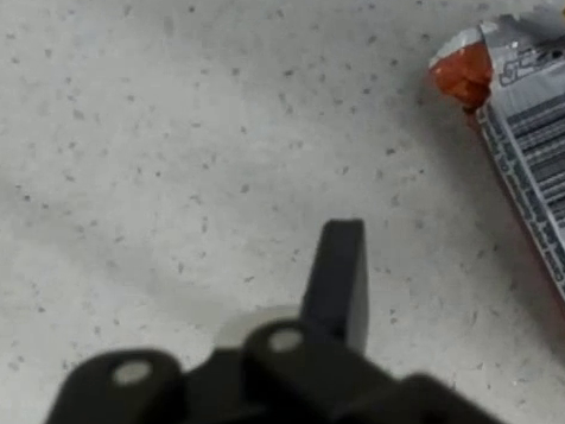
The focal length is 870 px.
<question>Pixel <118, 358> is how far from the camera? No need to be exact.</question>
<answer>Along the camera's viewing axis, pixel <118, 358> is 12 cm out.</answer>
<question>Tell me the distance between the camera and pixel <242, 1>. No need to be exact.</question>
<answer>Pixel <242, 1> is at a depth of 25 cm.</answer>
<question>Estimate the real-world distance between pixel <91, 267> and pixel <118, 358>. No need to be exact.</question>
<answer>As the crow flies, pixel <91, 267> to pixel <118, 358> is 18 cm.</answer>
<question>I need to know if pixel <266, 212> is closer than 60 cm to the camera. Write 1 for yes and 0 for no.</question>
<answer>1</answer>
<question>Guess how far pixel <128, 13> is from the lens. No need to be exact.</question>
<answer>The distance from the camera to pixel <128, 13> is 26 cm.</answer>
